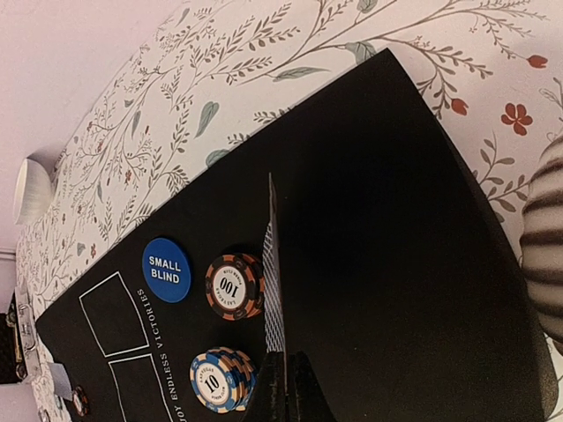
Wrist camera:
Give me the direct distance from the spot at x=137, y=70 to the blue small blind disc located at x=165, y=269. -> In the real scene, the spot at x=137, y=70 and the blue small blind disc located at x=165, y=269 are separated by 25.8 centimetres, point to point.
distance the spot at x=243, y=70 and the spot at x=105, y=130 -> The distance of the spot at x=243, y=70 from the spot at x=105, y=130 is about 23.0 centimetres.
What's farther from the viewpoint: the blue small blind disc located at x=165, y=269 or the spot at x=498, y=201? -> Ranking the blue small blind disc located at x=165, y=269 and the spot at x=498, y=201 by depth, the farther comes out as the blue small blind disc located at x=165, y=269.
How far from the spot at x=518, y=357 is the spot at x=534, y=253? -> The distance separating the spot at x=534, y=253 and the spot at x=518, y=357 is roughly 6.5 centimetres.
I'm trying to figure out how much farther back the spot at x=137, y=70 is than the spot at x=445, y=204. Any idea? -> The distance from the camera to the spot at x=137, y=70 minus the distance to the spot at x=445, y=204 comes out to 18.9 centimetres.
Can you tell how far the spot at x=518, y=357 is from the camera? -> The distance between the camera and the spot at x=518, y=357 comes out to 9.4 centimetres.
